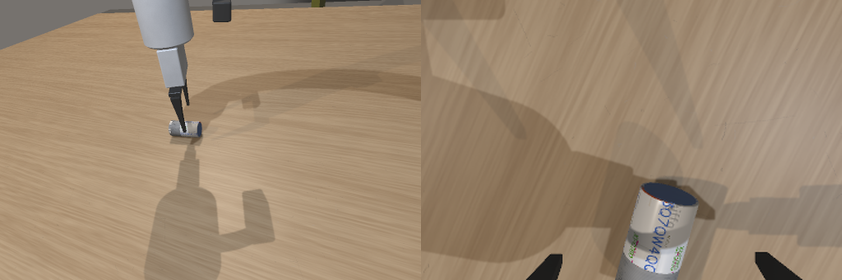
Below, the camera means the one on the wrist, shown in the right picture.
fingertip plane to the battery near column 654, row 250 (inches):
0.3
